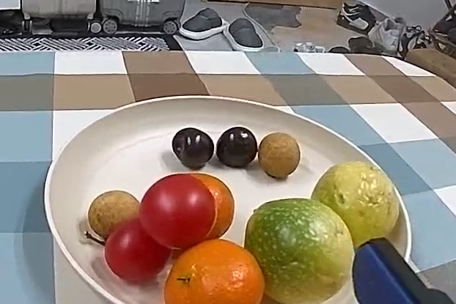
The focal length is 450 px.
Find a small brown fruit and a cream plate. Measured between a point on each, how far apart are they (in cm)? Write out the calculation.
Small brown fruit: pixel (279, 154), depth ≈ 29.9 cm
Cream plate: pixel (124, 152), depth ≈ 31.2 cm
Gap in the image plane ≈ 10.6 cm
Depth gap = 31.2 − 29.9 = 1.3 cm
Distance = √(gap in the image plane² + depth gap²) = √(10.6² + 1.3²) = 10.7 cm
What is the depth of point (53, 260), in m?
0.234
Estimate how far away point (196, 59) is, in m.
0.502
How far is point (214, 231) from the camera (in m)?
0.226
